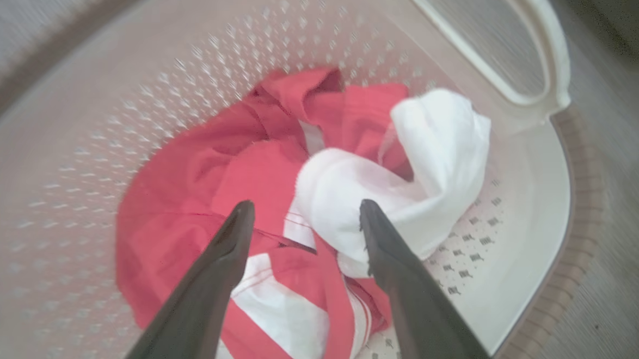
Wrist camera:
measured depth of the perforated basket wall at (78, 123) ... 13.4 centimeters
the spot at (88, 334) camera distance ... 17.4 centimeters
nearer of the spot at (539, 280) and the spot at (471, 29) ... the spot at (539, 280)
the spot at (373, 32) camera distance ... 15.4 centimeters
